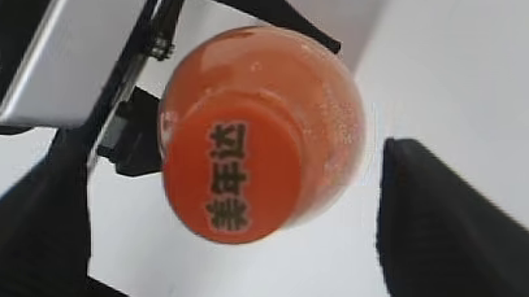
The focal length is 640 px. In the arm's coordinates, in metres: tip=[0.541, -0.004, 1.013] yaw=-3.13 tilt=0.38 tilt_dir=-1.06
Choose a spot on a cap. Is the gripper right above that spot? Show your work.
Cap: at (233, 169)
Spot straight below the gripper: (240, 183)
Gap right in the picture: about -0.002 m
Gap up in the picture: about 0.003 m
Picture right, in the arm's axes = (cos(yaw), sin(yaw)) = (cos(-3.13), sin(-3.13)) = (-1.000, -0.012)
Picture up, in the arm's axes = (-sin(yaw), cos(yaw)) = (0.012, -1.000)
Move = gap right * picture right + gap up * picture up = -0.002 * (-1.000, -0.012) + 0.003 * (0.012, -1.000) = (0.002, -0.003) m
New position = tip + move = (0.541, -0.004) + (0.002, -0.003) = (0.543, -0.007) m
Distance to move = sqrt(0.002^2 + (-0.003)^2) = 0.004 m
Lined up (within 0.02 m)? 0.004 < 0.02, so yes
